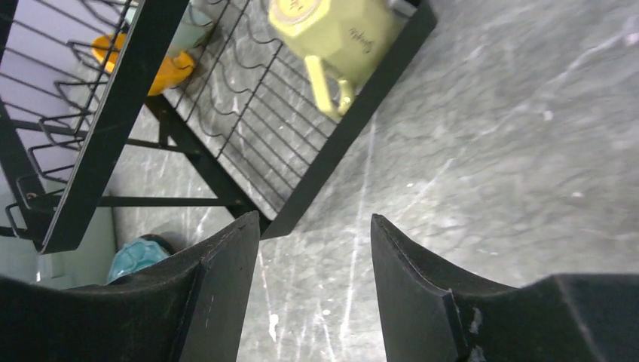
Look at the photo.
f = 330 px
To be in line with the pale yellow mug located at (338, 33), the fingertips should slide 1.5 centimeters right.
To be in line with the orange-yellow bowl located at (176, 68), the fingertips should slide 20.3 centimeters left.
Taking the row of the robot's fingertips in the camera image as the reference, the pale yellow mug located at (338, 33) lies above it.
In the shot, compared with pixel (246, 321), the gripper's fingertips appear higher.
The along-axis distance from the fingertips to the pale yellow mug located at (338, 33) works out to 16.0 centimeters.
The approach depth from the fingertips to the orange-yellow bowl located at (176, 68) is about 32.9 centimeters.
